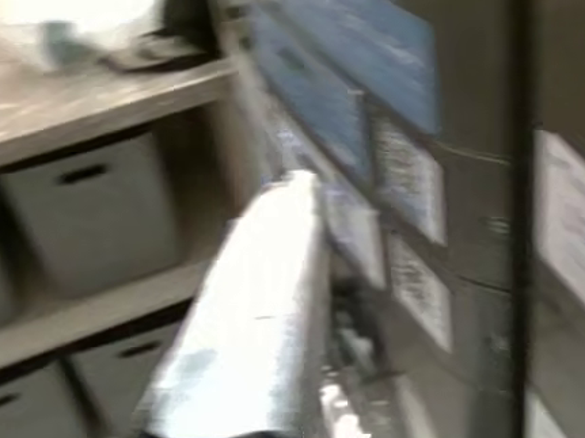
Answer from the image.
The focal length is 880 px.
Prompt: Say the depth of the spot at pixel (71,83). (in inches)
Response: 52.6 in

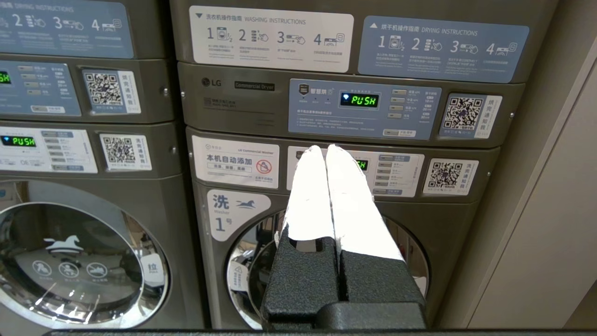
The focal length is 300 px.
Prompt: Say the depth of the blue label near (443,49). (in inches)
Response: 20.6 in

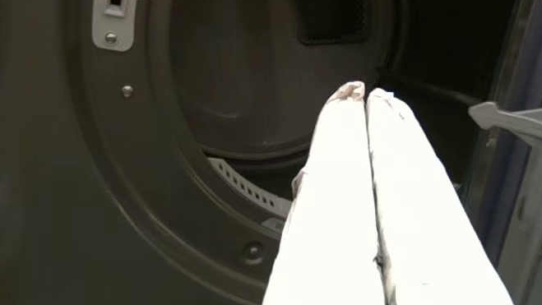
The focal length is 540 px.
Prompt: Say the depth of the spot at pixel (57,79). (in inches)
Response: 17.4 in

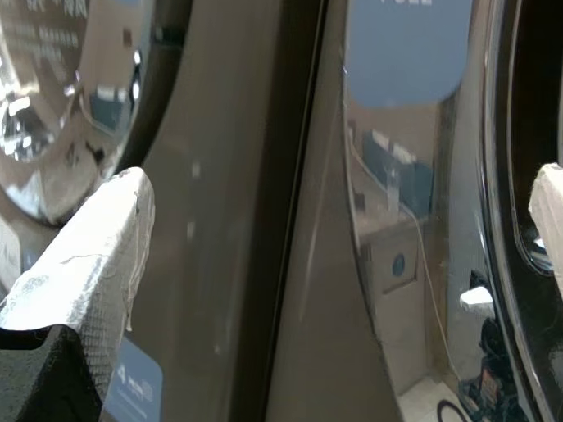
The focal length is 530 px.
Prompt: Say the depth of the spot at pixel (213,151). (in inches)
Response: 13.7 in

